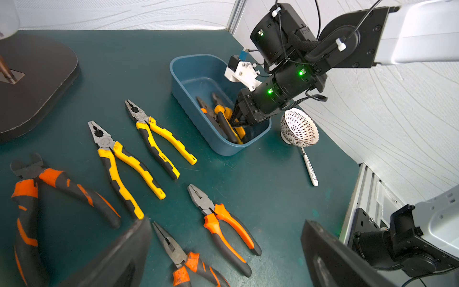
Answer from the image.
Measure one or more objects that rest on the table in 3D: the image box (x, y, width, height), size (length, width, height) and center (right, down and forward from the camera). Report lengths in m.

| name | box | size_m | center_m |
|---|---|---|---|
| orange and black pliers | [188, 184, 74, 93] | [0.154, 0.049, 0.018] | [-0.017, 0.128, 0.272] |

